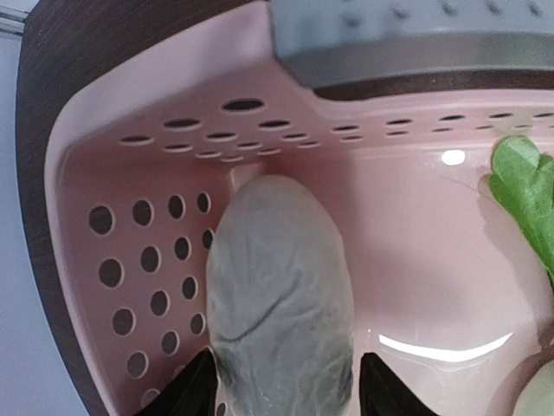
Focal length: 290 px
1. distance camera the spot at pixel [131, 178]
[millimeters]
77
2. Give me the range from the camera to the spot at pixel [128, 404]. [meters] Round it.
0.07
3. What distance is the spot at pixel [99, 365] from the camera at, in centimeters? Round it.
6
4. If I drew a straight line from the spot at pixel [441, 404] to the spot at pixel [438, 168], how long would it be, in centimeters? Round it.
11
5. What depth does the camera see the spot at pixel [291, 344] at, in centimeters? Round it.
8
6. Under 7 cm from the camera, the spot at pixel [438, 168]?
No.
